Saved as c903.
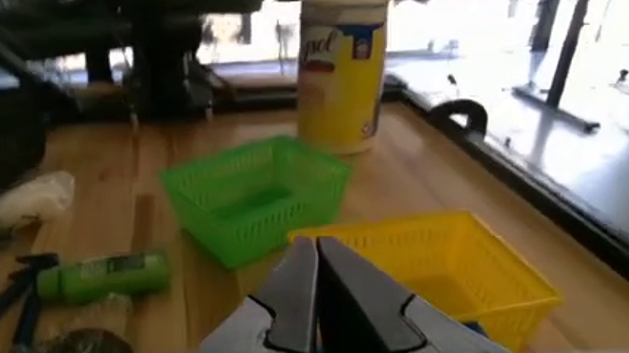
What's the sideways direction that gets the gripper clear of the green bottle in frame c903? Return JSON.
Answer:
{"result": "right"}
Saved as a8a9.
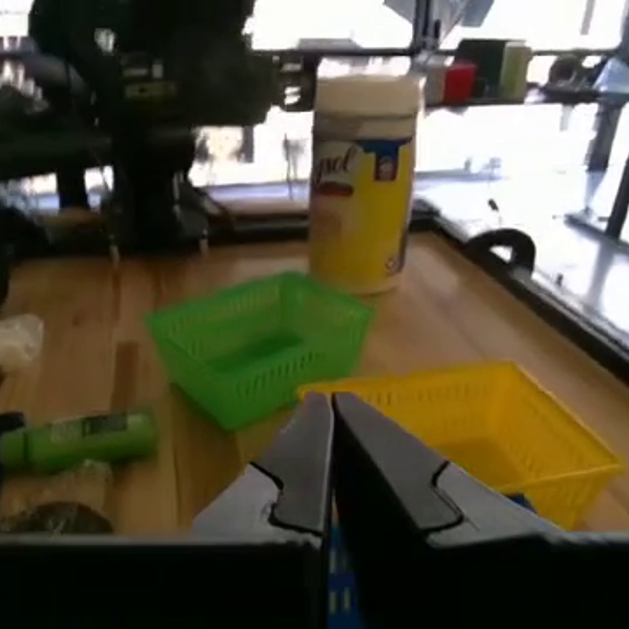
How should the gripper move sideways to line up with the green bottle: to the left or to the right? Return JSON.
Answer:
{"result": "left"}
